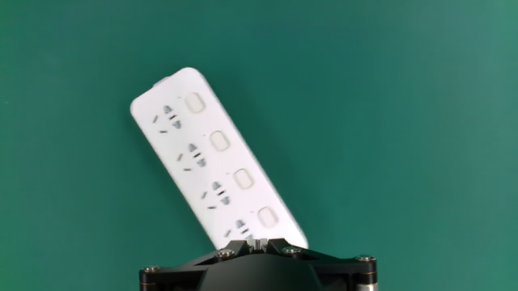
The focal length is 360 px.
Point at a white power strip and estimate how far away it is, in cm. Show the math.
Position in the image: (179, 113)
Edges: (183, 195), (251, 152)
Size in pixels = √((251 − 183)² + (195 − 152)²) = 80 px
Physical size ≈ 7.6 cm
Depth = focal length × physical size / size in pixels = 360 × 7.6 / 80 = 34.2 cm
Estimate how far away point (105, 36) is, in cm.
36.8
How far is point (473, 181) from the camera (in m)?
0.37
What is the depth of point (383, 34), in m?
0.36
